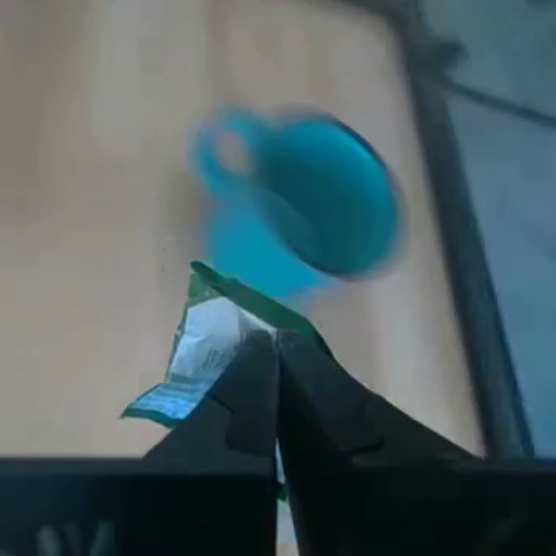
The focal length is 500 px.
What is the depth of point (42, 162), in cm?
33.6
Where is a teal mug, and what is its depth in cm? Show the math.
Position in the image: (294, 175)
Opposite edges: (217, 209), (391, 182)
Span in the image = √((391 − 217)² + (209 − 182)²) = 176 px
True span ≈ 11.8 cm
Depth = focal length × true span ÷ span in the image = 500 × 11.8 ÷ 176 = 33.5 cm
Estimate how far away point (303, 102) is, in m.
0.468
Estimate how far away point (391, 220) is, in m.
0.330
